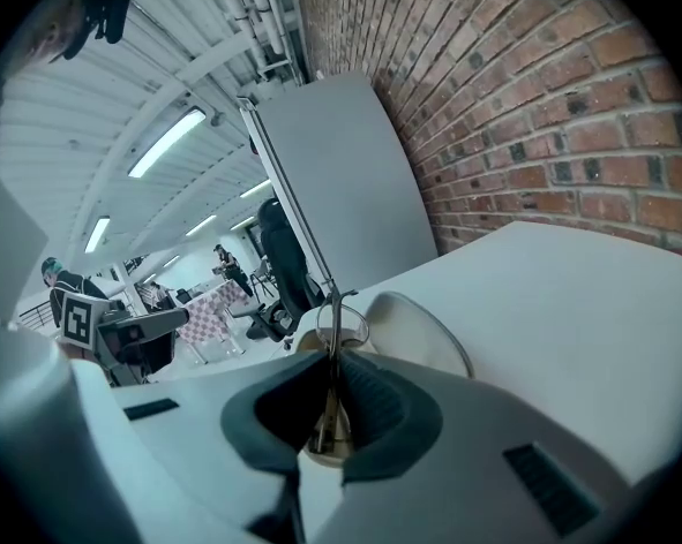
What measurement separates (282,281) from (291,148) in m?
0.668

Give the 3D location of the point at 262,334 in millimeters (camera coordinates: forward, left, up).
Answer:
(1054, 515, -419)

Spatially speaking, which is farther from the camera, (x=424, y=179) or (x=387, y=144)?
(x=424, y=179)

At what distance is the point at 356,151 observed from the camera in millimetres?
588

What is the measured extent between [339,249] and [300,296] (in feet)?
1.619

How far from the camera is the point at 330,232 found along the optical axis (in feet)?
2.220

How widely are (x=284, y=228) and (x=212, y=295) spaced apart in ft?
4.013

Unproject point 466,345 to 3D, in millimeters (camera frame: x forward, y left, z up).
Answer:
(155, -133, -78)

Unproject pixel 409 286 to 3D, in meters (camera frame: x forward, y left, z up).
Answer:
(0.318, -0.129, -0.028)

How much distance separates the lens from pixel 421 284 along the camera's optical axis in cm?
30.6

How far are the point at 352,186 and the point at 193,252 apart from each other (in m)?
4.534

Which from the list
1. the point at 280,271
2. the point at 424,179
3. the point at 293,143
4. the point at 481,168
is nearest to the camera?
the point at 481,168

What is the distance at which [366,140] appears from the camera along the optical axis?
575 mm

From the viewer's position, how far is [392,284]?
13.89 inches

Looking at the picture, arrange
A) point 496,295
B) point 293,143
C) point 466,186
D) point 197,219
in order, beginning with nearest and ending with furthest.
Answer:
point 496,295
point 466,186
point 293,143
point 197,219

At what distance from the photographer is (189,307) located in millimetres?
1488

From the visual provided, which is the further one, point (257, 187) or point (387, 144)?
point (257, 187)

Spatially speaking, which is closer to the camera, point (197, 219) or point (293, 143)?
point (293, 143)

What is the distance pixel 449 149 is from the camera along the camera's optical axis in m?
0.444

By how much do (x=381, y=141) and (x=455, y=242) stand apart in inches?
20.25

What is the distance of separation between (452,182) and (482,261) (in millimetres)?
406

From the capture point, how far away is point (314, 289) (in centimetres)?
114.2

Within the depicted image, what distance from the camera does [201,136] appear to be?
165.1 centimetres
